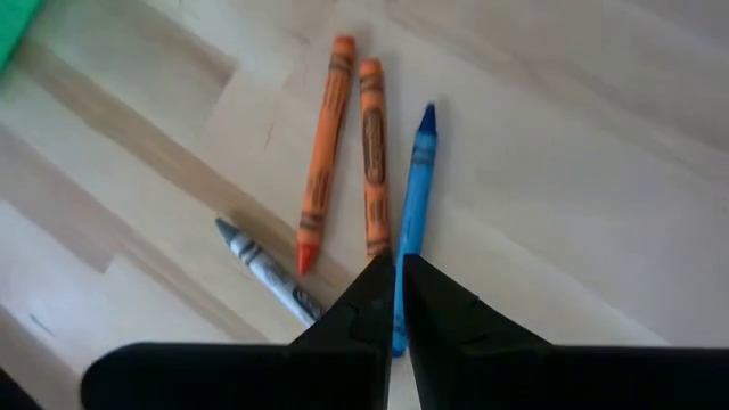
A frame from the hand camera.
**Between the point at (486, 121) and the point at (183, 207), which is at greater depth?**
the point at (183, 207)

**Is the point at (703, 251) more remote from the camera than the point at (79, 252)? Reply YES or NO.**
NO

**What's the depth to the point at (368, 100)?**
about 0.137 meters

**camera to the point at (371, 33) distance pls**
about 0.144 meters

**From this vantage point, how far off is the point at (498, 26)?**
about 0.135 meters

